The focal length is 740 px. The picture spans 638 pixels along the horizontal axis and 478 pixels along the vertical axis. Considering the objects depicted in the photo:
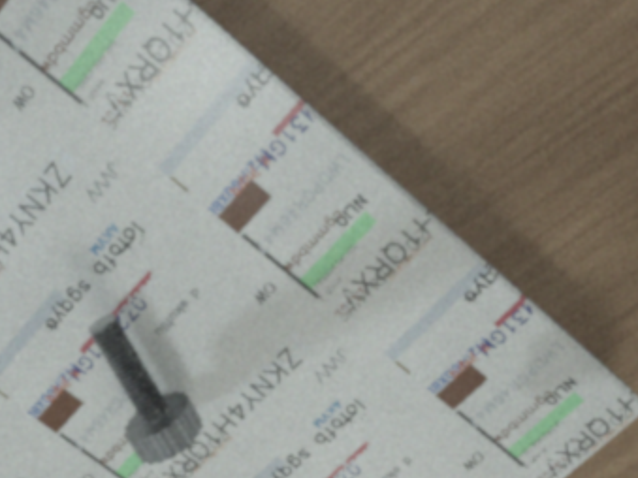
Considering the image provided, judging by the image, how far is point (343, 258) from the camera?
0.624 ft

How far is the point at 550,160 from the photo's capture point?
0.21m

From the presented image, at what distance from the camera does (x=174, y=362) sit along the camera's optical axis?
0.637 ft

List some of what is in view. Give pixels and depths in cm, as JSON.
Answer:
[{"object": "bolt", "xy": [157, 414], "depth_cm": 18.4}, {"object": "book", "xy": [157, 202], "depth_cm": 18.0}]

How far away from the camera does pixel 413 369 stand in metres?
0.20

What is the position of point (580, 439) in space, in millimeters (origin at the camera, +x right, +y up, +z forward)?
(70, -55, 215)

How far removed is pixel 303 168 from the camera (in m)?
0.18

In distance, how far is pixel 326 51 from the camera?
7.49 inches

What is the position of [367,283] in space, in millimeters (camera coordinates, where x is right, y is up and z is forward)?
(12, -11, 193)

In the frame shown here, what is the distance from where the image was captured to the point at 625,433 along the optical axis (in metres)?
0.24

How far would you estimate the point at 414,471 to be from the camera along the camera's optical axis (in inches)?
8.38
